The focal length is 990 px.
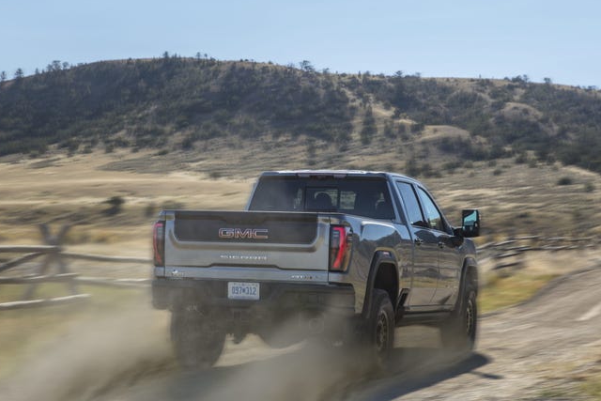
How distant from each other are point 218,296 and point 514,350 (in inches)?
161

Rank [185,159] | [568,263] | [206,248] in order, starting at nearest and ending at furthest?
[206,248] → [568,263] → [185,159]

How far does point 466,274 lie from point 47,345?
5073 mm

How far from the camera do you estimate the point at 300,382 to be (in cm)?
880

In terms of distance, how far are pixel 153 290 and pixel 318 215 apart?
68.6 inches

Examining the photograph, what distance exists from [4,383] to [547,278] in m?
13.6

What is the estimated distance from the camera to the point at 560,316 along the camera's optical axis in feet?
47.3

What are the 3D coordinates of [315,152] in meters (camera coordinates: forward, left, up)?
(69.54, -1.02, 3.36)

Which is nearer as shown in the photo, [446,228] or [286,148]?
[446,228]

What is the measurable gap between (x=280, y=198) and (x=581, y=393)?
3866mm

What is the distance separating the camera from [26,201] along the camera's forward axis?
46.4 meters

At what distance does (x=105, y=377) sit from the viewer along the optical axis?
9.41 m

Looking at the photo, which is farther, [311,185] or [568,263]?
[568,263]

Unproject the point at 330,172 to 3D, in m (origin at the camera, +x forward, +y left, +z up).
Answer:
(10.36, -0.31, 0.29)

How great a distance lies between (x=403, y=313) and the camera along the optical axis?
10.1 metres

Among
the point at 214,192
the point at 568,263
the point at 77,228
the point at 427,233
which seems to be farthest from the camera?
the point at 214,192

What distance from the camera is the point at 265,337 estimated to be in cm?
894

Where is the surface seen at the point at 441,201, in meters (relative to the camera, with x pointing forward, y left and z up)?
(44.03, -6.29, -0.04)

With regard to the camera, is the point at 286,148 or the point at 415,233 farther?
the point at 286,148

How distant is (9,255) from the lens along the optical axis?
2076 cm

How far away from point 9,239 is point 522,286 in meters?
13.2

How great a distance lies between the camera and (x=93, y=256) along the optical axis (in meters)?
16.6

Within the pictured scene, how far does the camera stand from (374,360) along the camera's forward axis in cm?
908
